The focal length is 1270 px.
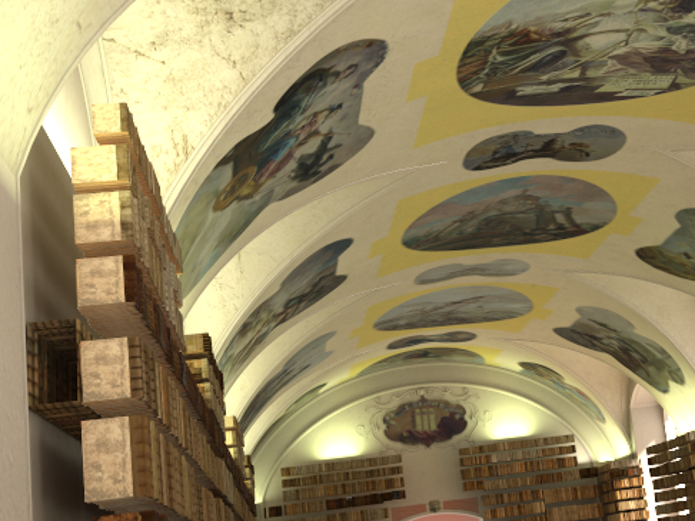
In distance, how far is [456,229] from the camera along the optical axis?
74.2ft

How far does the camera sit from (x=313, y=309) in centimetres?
2432

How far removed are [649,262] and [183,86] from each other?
1451cm

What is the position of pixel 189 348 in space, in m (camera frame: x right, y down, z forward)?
(-1.87, 1.05, 15.57)

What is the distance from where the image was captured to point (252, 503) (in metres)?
30.5

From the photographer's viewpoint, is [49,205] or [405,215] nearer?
[49,205]

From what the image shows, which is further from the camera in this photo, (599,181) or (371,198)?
(599,181)

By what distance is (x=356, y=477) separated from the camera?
35896 mm

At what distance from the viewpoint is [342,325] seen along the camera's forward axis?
28.0m

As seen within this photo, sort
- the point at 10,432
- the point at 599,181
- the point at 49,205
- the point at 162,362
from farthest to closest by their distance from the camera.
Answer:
the point at 599,181
the point at 162,362
the point at 49,205
the point at 10,432

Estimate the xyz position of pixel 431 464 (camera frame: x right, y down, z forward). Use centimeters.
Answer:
(244, 591, 3689)

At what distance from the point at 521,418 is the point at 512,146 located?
20.2m

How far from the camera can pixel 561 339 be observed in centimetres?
3213

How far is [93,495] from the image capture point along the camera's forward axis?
7.41m

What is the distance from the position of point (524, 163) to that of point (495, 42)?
17.3 ft

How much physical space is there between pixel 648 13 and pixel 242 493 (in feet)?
46.1

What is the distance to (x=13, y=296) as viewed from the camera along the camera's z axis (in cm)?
696

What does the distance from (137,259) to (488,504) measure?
28.9m

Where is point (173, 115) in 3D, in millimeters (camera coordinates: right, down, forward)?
(-1552, -1313, 11668)

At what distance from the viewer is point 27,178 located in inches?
323

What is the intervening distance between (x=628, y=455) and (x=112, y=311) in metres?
29.8

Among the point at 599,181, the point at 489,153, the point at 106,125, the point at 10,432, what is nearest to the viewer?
the point at 10,432

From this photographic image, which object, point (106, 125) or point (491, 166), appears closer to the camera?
point (106, 125)
